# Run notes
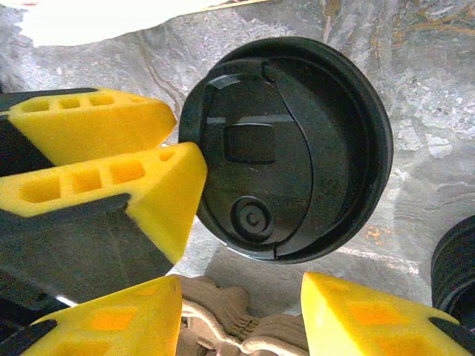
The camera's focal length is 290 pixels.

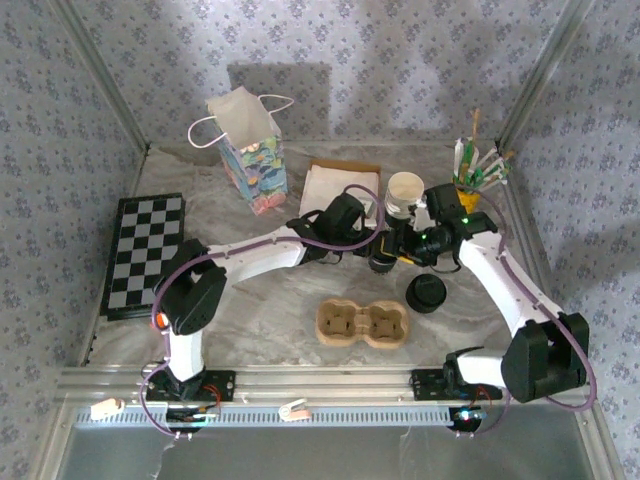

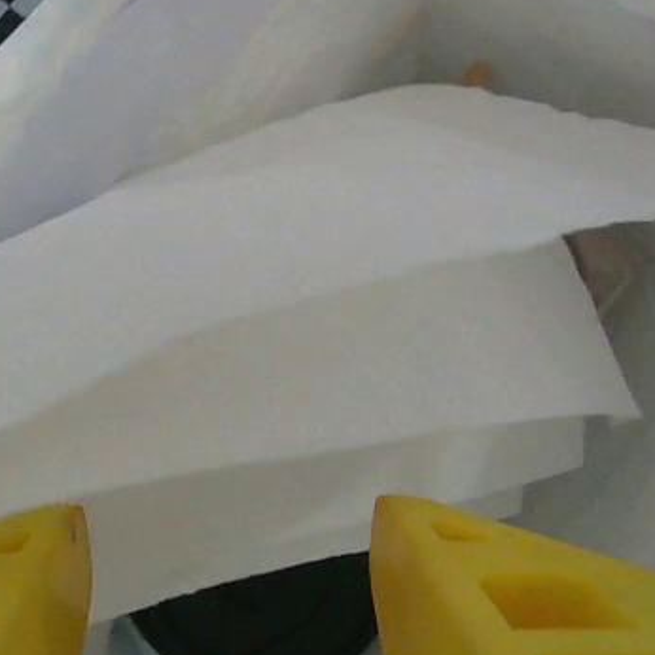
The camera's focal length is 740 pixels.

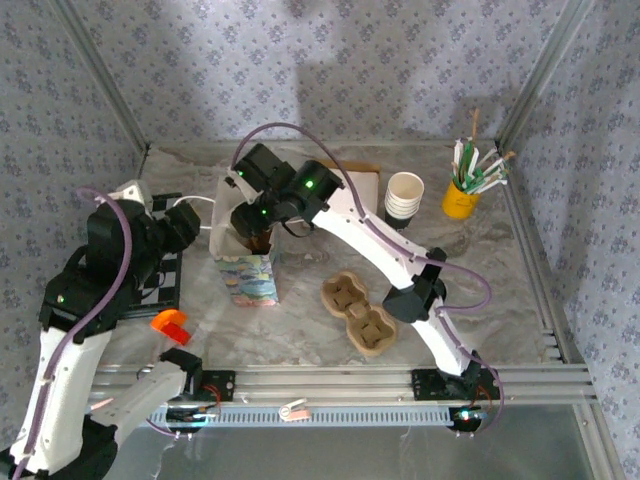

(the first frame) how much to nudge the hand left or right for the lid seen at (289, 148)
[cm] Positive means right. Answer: 1.5
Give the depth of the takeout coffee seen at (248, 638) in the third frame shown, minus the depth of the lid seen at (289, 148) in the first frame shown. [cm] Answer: 11.8
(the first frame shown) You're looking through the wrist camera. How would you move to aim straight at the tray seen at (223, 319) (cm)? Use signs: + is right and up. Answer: -1.3, -11.9
